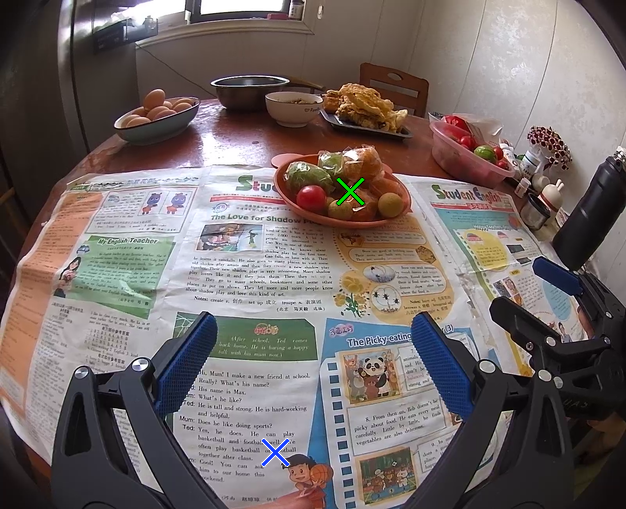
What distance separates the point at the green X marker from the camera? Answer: The point at the green X marker sits about 9.3in away.
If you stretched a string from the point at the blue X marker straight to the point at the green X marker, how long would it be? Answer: Close to 9.1in.
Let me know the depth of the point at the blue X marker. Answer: 4.2in, roughly.
